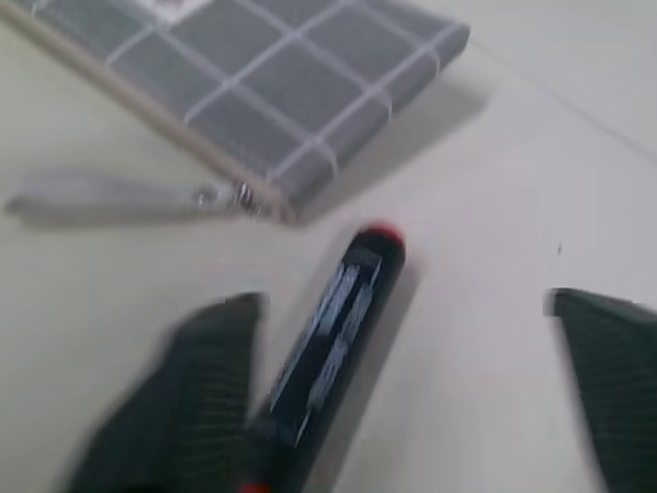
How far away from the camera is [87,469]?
0.062 meters

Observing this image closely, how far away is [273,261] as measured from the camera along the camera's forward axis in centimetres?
18.1

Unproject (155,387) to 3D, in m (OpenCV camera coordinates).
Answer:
(-0.022, 0.018, 0.071)

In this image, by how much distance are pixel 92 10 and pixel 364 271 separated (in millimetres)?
161

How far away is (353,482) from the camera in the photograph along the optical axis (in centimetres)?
13.9

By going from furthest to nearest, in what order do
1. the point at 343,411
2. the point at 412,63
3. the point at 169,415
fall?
the point at 412,63
the point at 343,411
the point at 169,415

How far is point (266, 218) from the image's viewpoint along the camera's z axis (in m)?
0.191

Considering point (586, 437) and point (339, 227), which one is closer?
point (586, 437)

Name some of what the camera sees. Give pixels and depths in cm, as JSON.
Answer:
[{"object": "marker", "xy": [317, 352], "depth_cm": 14.8}]

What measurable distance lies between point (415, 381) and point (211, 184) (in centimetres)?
9.6

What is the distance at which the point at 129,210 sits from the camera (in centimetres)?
18.1

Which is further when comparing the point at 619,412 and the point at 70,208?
the point at 70,208

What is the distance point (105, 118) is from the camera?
8.15 inches

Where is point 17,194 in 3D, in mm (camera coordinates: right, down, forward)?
(-93, -15, 172)

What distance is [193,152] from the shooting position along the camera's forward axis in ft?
0.657

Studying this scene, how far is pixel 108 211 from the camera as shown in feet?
0.585

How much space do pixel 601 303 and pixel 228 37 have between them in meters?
0.188

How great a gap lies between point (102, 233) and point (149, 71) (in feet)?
0.241
